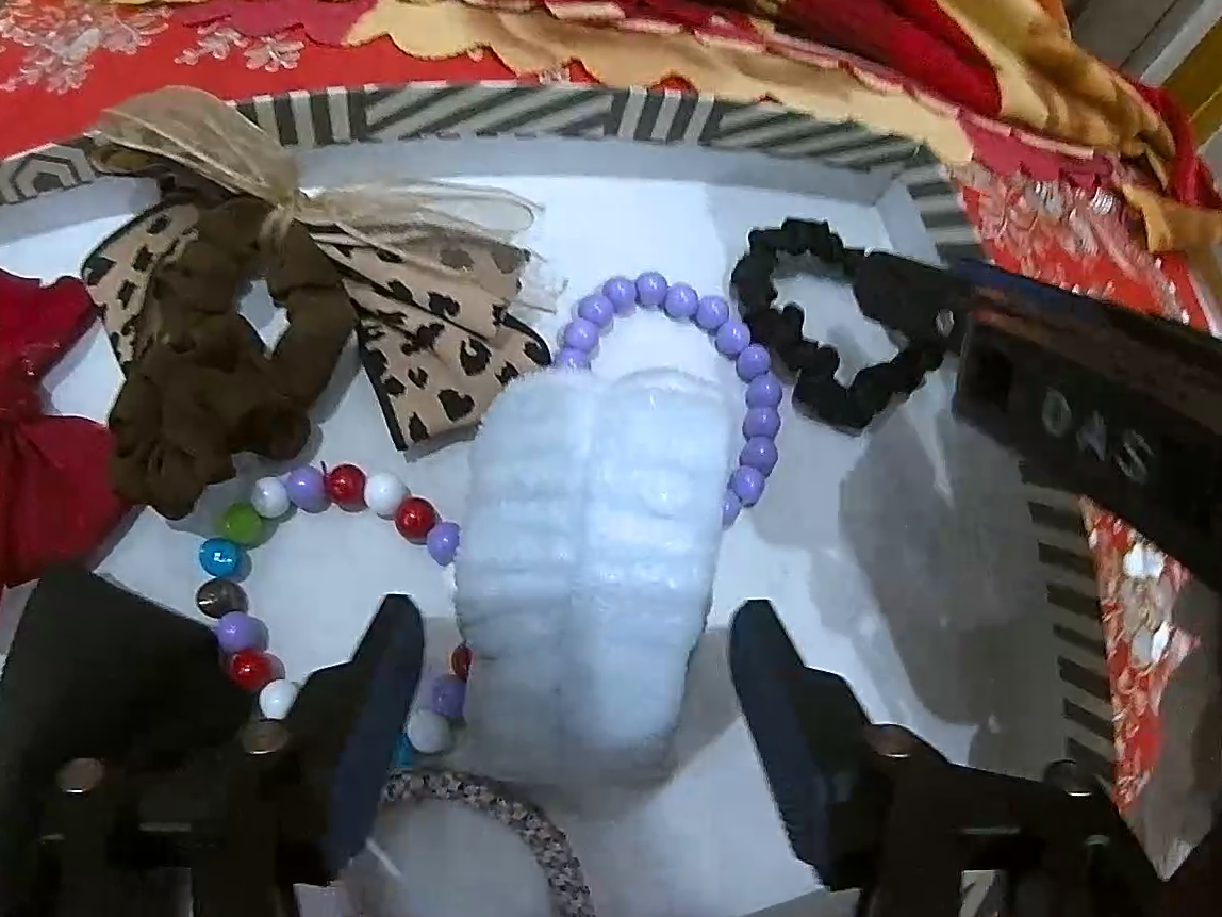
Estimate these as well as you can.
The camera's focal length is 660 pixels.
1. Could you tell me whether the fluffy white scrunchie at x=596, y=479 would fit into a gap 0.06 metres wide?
Yep
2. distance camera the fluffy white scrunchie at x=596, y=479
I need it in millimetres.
113 millimetres
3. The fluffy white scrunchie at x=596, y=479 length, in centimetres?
7.5 centimetres
